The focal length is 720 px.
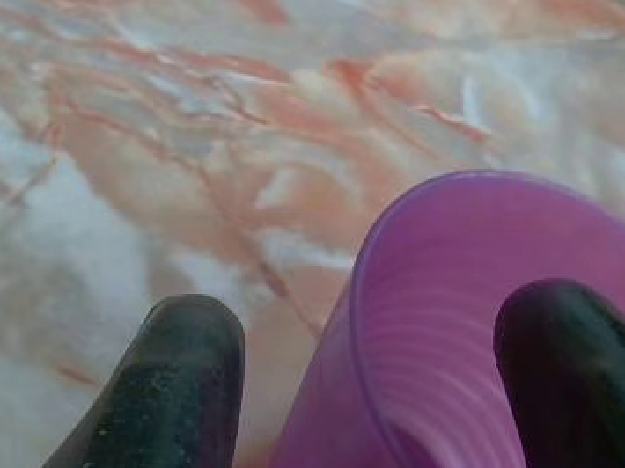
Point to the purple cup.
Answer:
(499, 400)

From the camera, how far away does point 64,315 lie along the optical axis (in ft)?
0.575

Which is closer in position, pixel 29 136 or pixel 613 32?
pixel 29 136

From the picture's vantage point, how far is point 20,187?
0.194m

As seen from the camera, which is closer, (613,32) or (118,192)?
(118,192)

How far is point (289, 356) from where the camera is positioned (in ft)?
0.618

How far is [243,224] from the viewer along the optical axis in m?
0.211

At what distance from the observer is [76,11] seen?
9.63 inches

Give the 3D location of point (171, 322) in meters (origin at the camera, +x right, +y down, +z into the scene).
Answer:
(-0.018, 0.011, 0.090)

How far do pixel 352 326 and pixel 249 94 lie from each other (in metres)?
0.159

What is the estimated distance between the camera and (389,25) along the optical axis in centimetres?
30.4

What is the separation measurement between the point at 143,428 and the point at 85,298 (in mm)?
121

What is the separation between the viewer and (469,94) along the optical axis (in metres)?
0.293

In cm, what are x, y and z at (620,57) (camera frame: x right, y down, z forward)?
(15.3, -8.8, 36.0)

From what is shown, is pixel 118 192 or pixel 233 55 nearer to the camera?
pixel 118 192

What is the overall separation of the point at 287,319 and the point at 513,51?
0.193 m

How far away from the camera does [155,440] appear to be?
0.213 ft

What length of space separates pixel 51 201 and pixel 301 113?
0.093 m
